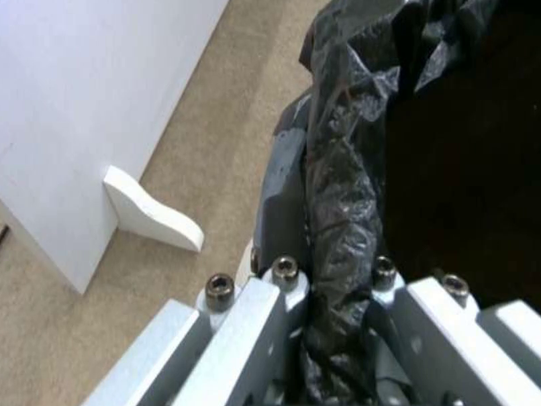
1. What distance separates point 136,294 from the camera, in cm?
52.2
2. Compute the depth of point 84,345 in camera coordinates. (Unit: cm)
48.7
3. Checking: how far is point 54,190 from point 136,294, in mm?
179
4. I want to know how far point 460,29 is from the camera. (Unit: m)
0.124
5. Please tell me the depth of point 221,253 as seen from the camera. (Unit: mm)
560
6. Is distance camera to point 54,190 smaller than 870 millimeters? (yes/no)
yes
